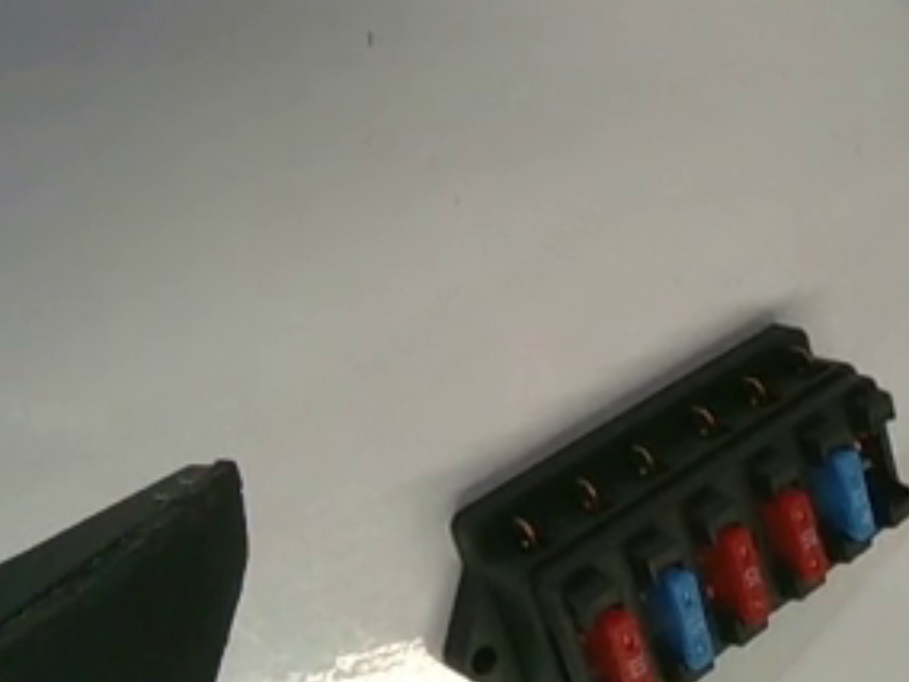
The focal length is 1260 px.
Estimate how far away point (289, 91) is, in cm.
21.1
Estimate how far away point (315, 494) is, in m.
0.22
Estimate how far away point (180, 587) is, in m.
0.13
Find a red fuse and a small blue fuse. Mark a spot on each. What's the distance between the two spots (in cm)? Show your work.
Red fuse: at (619, 657), depth ≈ 21.9 cm
Small blue fuse: at (683, 635), depth ≈ 22.7 cm
Difference across the image ≈ 1.2 cm
Depth difference = 22.7 − 21.9 = 0.8 cm
Total distance = √(difference across the image² + depth difference²) = √(1.2² + 0.8²) = 1.4 cm
